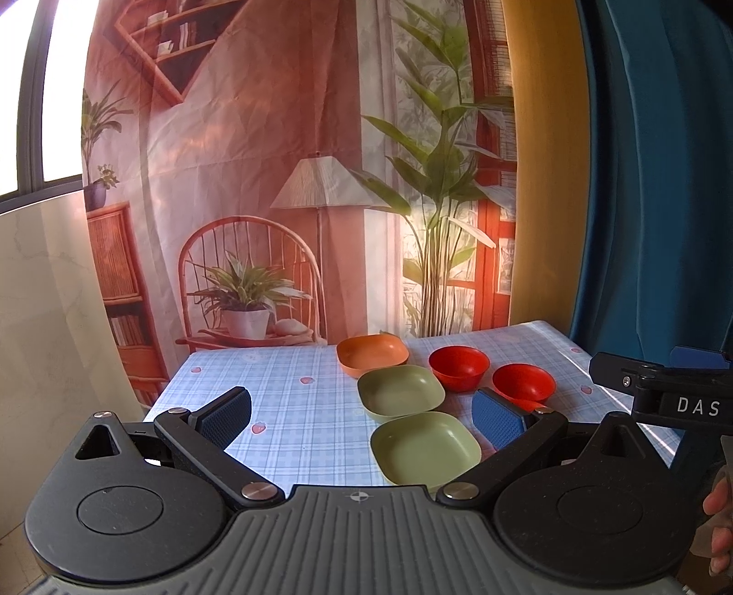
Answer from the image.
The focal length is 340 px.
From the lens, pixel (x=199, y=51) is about 58.1 centimetres away.
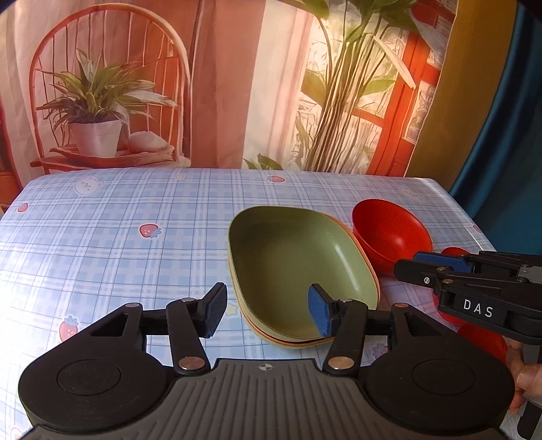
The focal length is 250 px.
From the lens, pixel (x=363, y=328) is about 7.6 centimetres away.
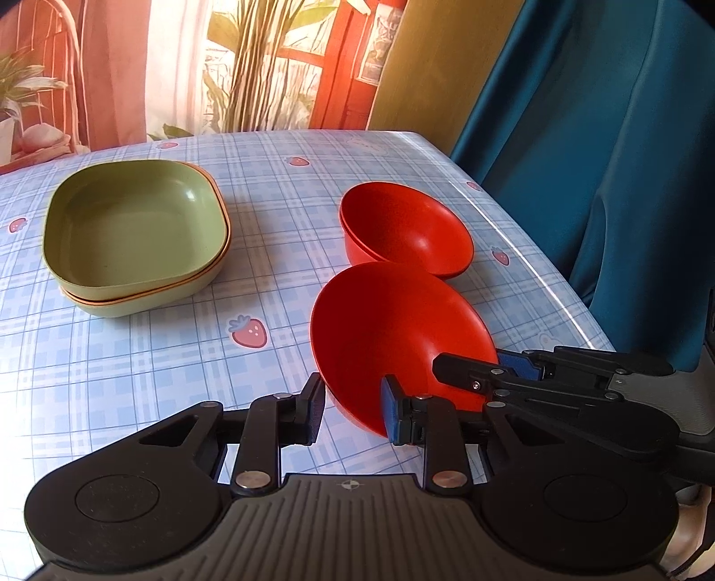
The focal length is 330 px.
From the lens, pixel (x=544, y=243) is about 41.2 centimetres away.
